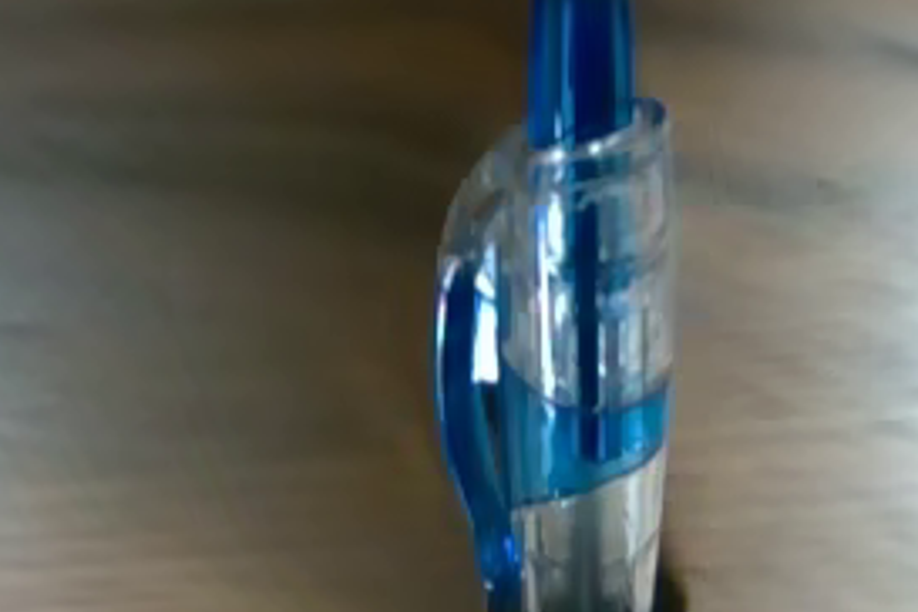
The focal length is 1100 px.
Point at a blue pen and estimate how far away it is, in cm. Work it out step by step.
Position in the image: (559, 226)
Opposite edges: (438, 399), (666, 406)
Size in the image = √((666 − 438)² + (406 − 399)²) = 228 px
Real size ≈ 1.6 cm
Depth = focal length × real size / size in the image = 1100 × 1.6 / 228 = 7.7 cm
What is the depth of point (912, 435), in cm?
8.3
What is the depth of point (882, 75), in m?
0.07
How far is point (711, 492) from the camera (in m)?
0.09
